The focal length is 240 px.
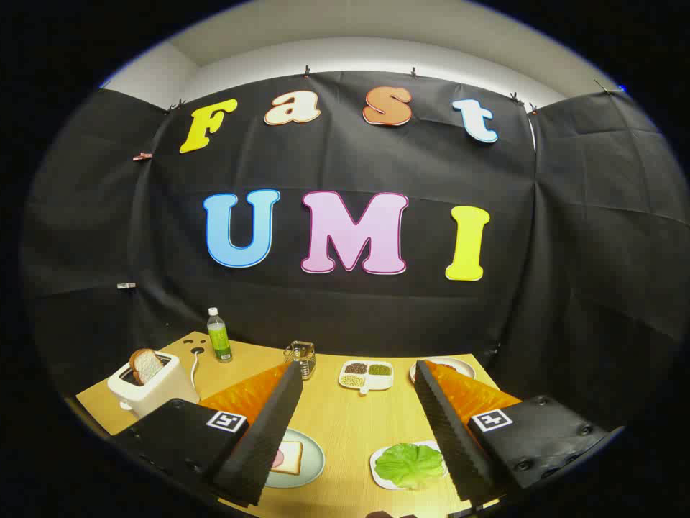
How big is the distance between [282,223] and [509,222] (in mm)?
860

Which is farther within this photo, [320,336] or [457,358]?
[320,336]

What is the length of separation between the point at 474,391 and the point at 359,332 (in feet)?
2.544

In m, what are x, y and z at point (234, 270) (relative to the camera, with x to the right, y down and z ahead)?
(-0.425, 0.048, 0.838)

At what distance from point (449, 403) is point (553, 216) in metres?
1.033

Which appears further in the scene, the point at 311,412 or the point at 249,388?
the point at 311,412

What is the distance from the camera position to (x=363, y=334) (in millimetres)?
827

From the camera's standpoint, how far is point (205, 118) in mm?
789

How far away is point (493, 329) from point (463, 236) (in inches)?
18.65

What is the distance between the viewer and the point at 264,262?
82.4 cm

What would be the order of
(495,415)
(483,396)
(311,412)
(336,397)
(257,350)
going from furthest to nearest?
(257,350)
(336,397)
(311,412)
(483,396)
(495,415)

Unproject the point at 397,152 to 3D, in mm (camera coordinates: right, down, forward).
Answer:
(181, -443, 754)

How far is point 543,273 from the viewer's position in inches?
27.76

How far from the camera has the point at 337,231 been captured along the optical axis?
31.00 inches

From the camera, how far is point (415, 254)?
78.5cm

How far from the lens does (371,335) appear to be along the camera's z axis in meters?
0.825

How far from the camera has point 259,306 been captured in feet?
2.769

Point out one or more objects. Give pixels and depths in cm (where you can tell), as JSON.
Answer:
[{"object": "small white tray", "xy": [376, 466]}, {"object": "green bottle", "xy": [218, 334], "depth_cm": 64.9}, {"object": "wooden table", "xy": [343, 425], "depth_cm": 41.3}, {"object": "divided white dish", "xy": [366, 374], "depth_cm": 62.5}, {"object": "leafy greens", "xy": [410, 465]}, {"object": "white toaster", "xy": [151, 392]}]
